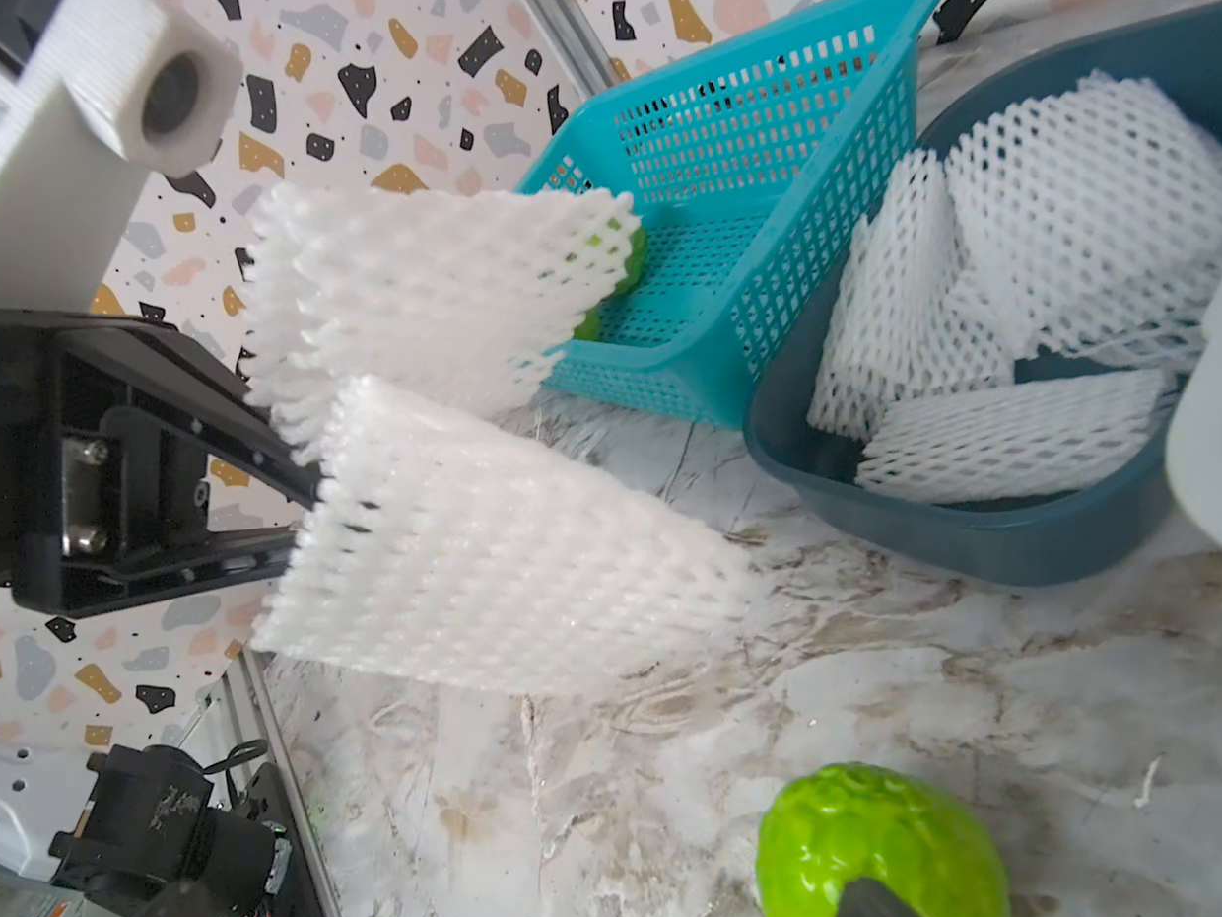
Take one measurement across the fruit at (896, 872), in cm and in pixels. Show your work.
Actual size ≈ 7.2 cm
Edge pixels: (763, 907), (994, 848)
Apparent size = √((994 - 763)² + (907 - 848)²) = 238 px
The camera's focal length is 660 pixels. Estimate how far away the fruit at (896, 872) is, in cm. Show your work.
Distance from the camera = focal length · actual size / apparent size = 660 · 7.2 / 238 = 20.0 cm
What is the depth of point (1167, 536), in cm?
24.7
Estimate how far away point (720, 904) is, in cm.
28.4
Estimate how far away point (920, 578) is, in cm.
29.8
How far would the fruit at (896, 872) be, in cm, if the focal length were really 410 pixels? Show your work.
Distance from the camera = focal length · actual size / apparent size = 410 · 7.2 / 238 = 12.4 cm
